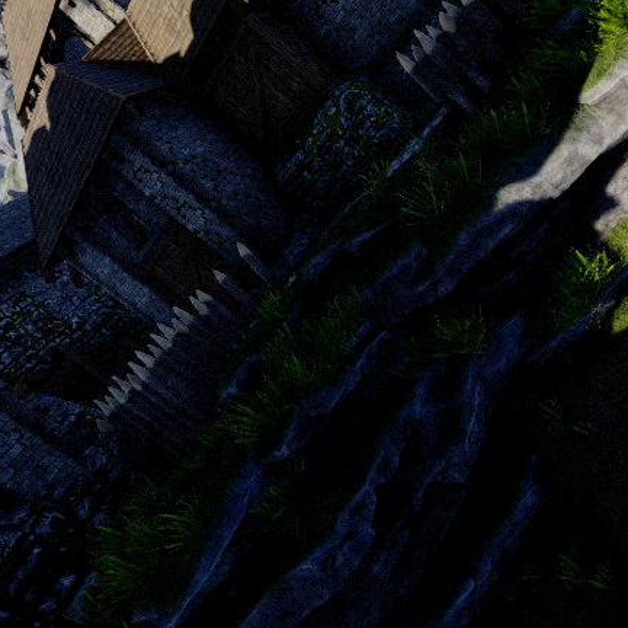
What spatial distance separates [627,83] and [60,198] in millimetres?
14075

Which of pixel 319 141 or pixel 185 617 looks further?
pixel 319 141

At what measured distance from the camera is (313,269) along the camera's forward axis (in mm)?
10209

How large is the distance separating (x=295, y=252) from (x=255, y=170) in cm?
346

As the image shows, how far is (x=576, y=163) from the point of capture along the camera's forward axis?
7294 millimetres

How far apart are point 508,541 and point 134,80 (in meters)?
14.0

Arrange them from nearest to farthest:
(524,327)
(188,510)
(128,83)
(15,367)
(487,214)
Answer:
(188,510) < (487,214) < (524,327) < (128,83) < (15,367)

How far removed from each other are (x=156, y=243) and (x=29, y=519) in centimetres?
811

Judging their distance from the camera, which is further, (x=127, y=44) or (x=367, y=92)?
(x=127, y=44)

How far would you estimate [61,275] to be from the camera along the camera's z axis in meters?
25.9

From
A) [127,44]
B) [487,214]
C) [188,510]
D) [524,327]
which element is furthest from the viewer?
[127,44]

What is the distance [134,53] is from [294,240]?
813 centimetres

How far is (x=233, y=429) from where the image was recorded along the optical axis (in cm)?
758

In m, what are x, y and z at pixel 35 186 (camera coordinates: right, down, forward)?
(-8.95, -4.12, 14.63)

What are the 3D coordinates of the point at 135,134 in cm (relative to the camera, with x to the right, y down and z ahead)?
(-473, -478, 1205)

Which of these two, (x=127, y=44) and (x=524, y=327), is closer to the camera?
(x=524, y=327)

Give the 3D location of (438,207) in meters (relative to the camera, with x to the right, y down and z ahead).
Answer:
(2.23, -1.94, 8.34)

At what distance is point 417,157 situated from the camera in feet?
32.5

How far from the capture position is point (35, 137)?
14.3 m

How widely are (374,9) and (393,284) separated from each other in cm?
1084

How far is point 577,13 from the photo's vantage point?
7861 millimetres

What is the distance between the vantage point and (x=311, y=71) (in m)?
12.9

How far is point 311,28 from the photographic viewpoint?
1495 centimetres
